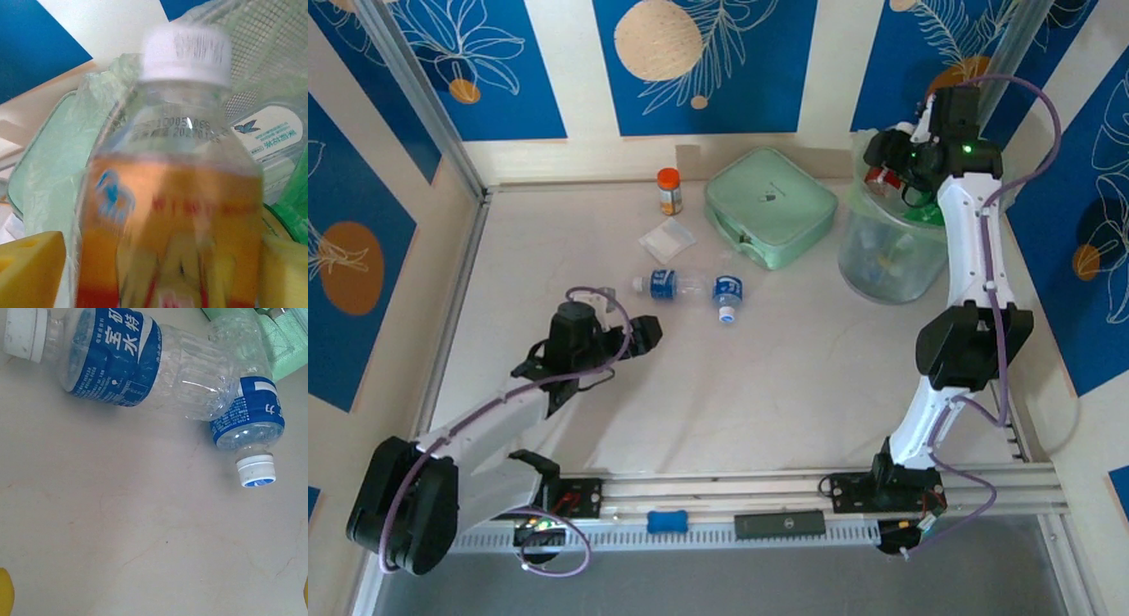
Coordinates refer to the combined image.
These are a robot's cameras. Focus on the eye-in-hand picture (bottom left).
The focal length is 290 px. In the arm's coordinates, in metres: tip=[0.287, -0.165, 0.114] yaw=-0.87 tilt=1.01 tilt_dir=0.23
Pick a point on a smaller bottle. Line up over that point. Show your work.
Smaller bottle: at (250, 415)
Where the gripper would land: (58, 590)
Error right in the picture ≈ 0.124 m
Error up in the picture ≈ 0.133 m
Picture right, in the arm's axes = (cos(yaw), sin(yaw)) = (cos(-0.87), sin(-0.87)) = (0.645, -0.764)
Picture up, in the arm's axes = (-sin(yaw), cos(yaw)) = (0.764, 0.645)
Move = error right · picture right + error up · picture up = 0.124 · (0.645, -0.764) + 0.133 · (0.764, 0.645) = (0.182, -0.009) m
Target = tip + move = (0.287, -0.165) + (0.182, -0.009) = (0.469, -0.174) m
Length of the move = √(0.182² + (-0.009)²) = 0.182 m
Lined up already (within 0.02 m)? 0.182 ≥ 0.02, so no
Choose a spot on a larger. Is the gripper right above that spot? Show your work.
Larger: at (131, 362)
Where the gripper would land: (58, 590)
Error right in the picture ≈ 0.011 m
Error up in the picture ≈ 0.128 m
Picture right, in the arm's axes = (cos(yaw), sin(yaw)) = (cos(-0.87), sin(-0.87)) = (0.645, -0.764)
Picture up, in the arm's axes = (-sin(yaw), cos(yaw)) = (0.764, 0.645)
Move = error right · picture right + error up · picture up = 0.011 · (0.645, -0.764) + 0.128 · (0.764, 0.645) = (0.105, 0.074) m
Target = tip + move = (0.287, -0.165) + (0.105, 0.074) = (0.392, -0.091) m
Length of the move = √(0.105² + 0.074²) = 0.128 m
Lined up (within 0.02 m)? 0.128 ≥ 0.02, so no
